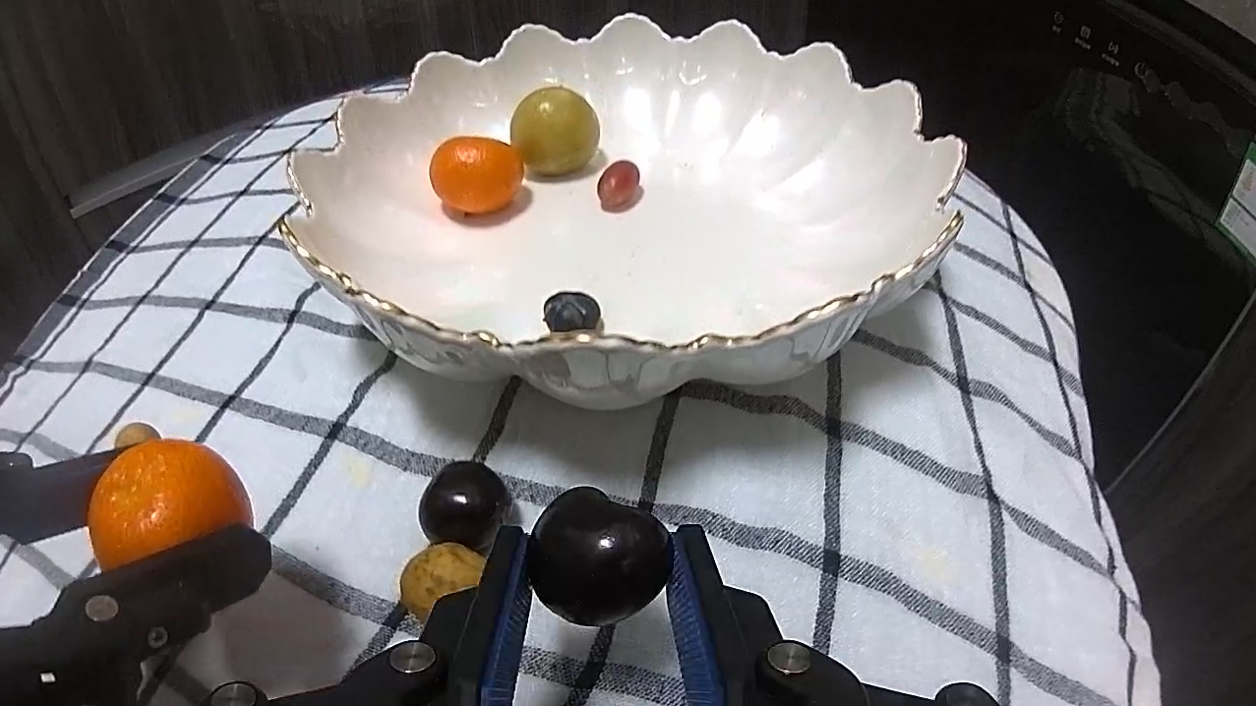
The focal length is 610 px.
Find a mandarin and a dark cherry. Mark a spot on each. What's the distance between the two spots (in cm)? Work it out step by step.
Mandarin: pixel (159, 495), depth ≈ 10.8 cm
Dark cherry: pixel (597, 553), depth ≈ 10.9 cm
Difference in the image plane ≈ 9.8 cm
Depth difference = 10.9 - 10.8 = 0.1 cm
Total distance = sqrt(difference in the image plane^2 + depth difference^2) = sqrt(9.8^2 + 0.1^2) = 9.8 cm
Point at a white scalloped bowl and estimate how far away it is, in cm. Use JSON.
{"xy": [788, 210], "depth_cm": 27.9}
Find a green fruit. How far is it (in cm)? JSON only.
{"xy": [553, 127], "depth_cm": 28.8}
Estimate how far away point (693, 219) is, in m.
0.282
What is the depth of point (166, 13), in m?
0.447
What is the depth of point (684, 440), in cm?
20.2
